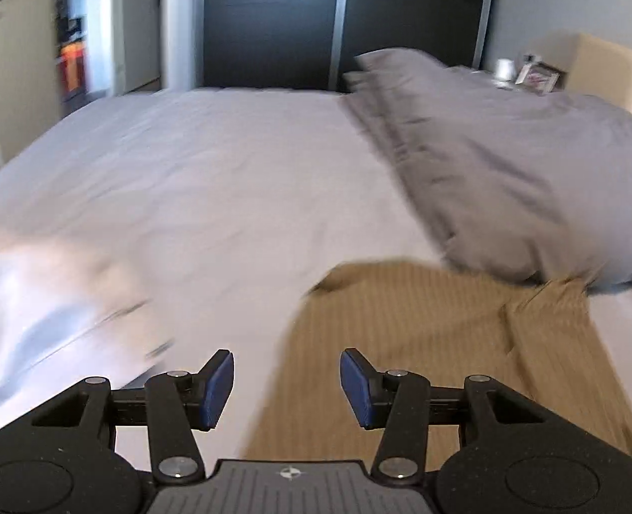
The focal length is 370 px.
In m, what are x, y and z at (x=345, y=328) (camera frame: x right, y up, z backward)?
(0.029, -0.069, -0.362)

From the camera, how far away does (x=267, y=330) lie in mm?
356

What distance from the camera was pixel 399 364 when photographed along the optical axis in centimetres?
33.2

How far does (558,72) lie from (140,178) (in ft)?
5.929

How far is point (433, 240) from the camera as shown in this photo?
0.528m

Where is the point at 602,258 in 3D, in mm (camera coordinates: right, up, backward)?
(445, 2, -454)

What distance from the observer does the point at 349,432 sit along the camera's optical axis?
10.92 inches

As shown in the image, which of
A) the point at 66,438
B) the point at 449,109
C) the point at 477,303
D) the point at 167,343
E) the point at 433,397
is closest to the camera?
the point at 66,438

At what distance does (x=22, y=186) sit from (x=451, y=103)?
85.8 centimetres

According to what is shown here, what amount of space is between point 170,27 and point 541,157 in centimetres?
192.6

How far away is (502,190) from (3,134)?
196.0 centimetres

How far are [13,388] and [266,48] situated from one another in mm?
2054

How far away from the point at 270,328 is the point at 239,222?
19.0cm

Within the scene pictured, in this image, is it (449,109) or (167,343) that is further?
(449,109)

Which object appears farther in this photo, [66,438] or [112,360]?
[112,360]

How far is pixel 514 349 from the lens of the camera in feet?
1.178

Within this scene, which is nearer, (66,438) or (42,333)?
(66,438)

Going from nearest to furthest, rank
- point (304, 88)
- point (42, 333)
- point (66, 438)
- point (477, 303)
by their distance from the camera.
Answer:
1. point (66, 438)
2. point (42, 333)
3. point (477, 303)
4. point (304, 88)

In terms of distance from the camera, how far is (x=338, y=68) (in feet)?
6.367

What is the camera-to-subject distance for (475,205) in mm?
505

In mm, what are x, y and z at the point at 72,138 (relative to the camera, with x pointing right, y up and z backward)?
(-566, 286, -712)

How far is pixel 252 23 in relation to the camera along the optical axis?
5.719 feet

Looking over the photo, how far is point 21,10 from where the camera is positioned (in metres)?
1.102
